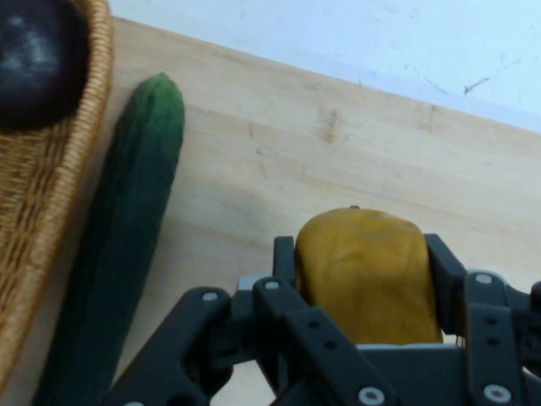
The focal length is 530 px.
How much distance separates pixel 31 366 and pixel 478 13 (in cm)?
37.3

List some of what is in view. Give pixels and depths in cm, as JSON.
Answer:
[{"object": "dark purple onion", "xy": [31, 59], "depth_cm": 26.0}, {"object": "long dark green cucumber", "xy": [127, 245], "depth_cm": 28.0}, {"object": "wicker basket", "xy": [35, 202], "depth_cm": 30.2}, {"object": "wooden cutting board", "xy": [341, 150], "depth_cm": 33.8}, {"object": "yellow-orange potato-like vegetable", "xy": [363, 273], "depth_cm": 16.9}]

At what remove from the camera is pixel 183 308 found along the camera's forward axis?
13.6cm

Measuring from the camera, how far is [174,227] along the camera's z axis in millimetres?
317

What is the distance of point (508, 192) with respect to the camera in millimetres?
344

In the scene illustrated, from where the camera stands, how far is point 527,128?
36.7 centimetres

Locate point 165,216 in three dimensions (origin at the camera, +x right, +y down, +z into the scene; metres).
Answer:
(-0.063, 0.008, 0.317)

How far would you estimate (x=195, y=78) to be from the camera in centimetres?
33.8

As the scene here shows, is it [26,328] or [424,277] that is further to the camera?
[26,328]

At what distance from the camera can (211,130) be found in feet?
1.088

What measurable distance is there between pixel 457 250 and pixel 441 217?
0.074 feet

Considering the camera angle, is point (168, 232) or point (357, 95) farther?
point (357, 95)

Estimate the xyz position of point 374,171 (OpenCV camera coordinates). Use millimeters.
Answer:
(66, -20, 337)

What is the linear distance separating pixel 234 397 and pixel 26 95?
19.5 cm

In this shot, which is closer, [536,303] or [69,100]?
[536,303]

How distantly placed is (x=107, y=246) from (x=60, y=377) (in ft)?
0.222

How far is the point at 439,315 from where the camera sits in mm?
167

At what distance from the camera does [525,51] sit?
0.382 meters
